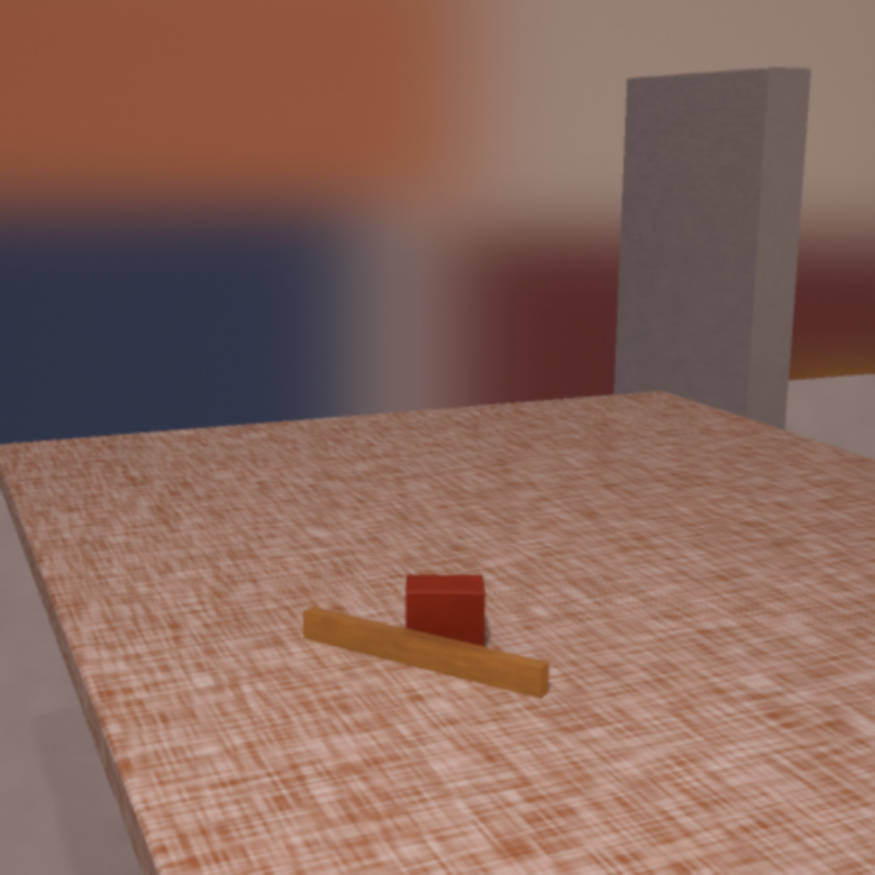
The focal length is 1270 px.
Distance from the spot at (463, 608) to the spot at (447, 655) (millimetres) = 42
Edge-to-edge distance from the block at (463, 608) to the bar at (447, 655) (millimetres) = 6
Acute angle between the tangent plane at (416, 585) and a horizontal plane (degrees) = 1
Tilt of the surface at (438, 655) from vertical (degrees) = 0
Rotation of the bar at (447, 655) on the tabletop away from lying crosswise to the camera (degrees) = 31
